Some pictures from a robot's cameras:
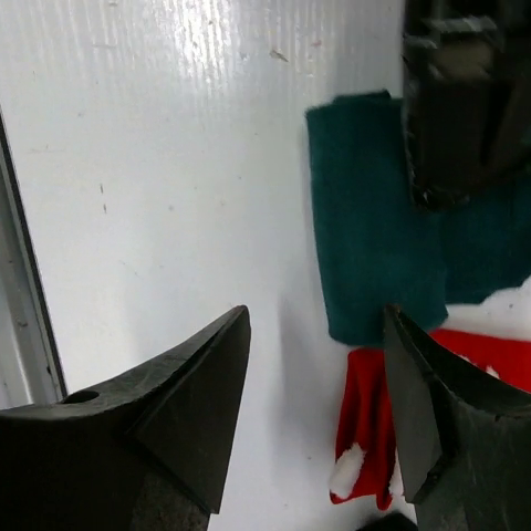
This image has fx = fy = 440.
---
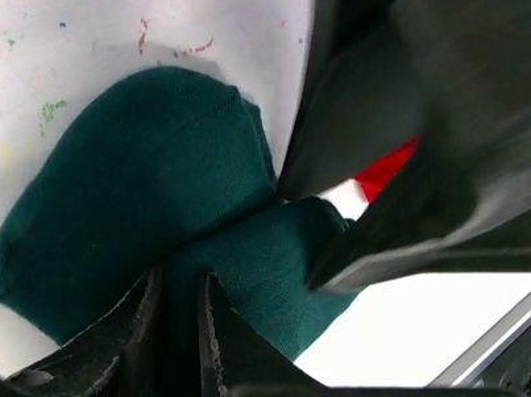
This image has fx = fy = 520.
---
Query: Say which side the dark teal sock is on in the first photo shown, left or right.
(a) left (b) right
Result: b
